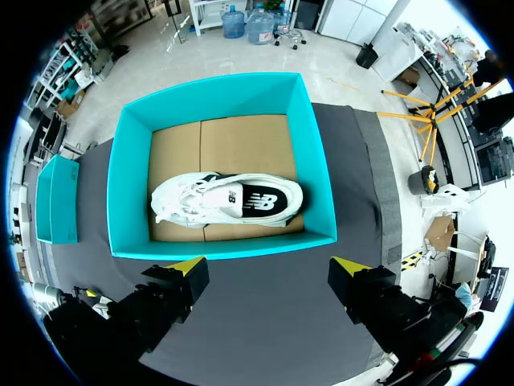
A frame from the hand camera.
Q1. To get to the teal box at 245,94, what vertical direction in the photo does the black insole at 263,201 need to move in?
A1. up

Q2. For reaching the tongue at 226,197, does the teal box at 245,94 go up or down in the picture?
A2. down

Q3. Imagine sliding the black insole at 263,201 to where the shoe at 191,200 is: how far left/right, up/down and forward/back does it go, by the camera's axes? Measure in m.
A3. 0.12 to the left, 0.00 up and 0.05 back

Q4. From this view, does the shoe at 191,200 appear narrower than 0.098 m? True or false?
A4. true

